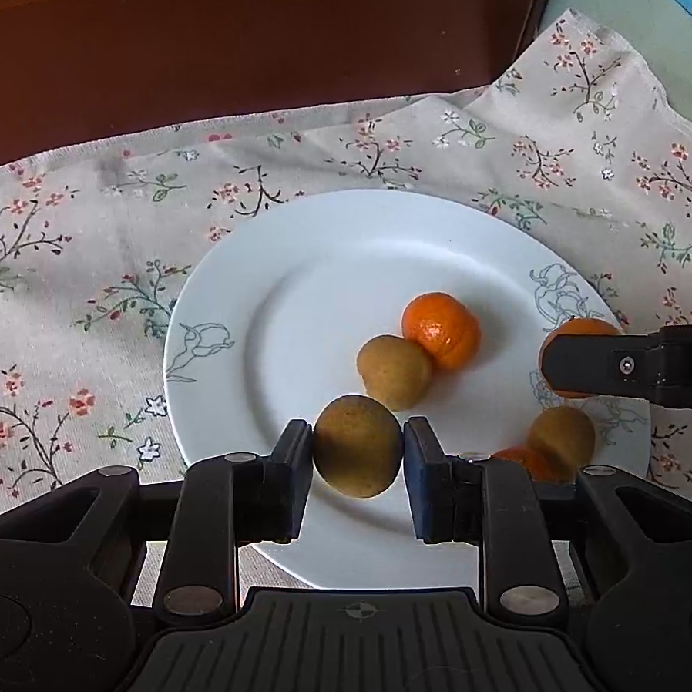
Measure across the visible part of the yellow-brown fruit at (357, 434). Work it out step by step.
Real span ≈ 2.7 cm
Opposite edges: (357, 395), (357, 498)
Apparent span = 498 − 395 = 103 px
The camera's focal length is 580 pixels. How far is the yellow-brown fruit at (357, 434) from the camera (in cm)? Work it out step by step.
Distance from the camera = focal length × real span / apparent span = 580 × 2.7 / 103 = 15.2 cm
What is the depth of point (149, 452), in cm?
19.0
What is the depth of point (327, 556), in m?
0.167
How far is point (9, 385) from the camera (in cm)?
19.6
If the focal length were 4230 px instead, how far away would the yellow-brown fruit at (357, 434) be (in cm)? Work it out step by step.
Distance from the camera = focal length × real span / apparent span = 4230 × 2.7 / 103 = 110.9 cm
